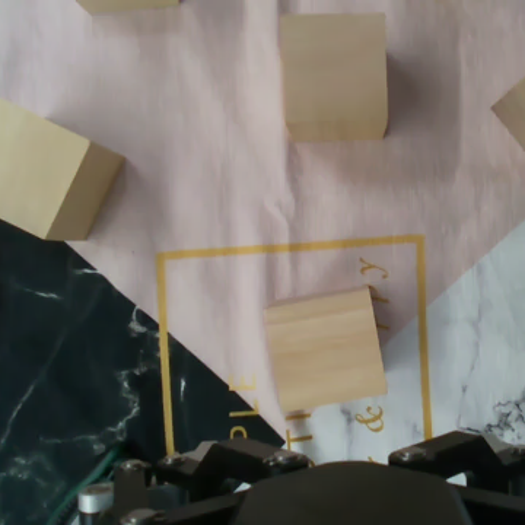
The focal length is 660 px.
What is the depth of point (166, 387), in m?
0.422
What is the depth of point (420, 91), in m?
0.425
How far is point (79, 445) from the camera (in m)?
0.421
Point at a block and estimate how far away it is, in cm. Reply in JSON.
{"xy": [37, 175], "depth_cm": 36.4}
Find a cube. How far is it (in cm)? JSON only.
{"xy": [334, 66], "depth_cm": 36.5}
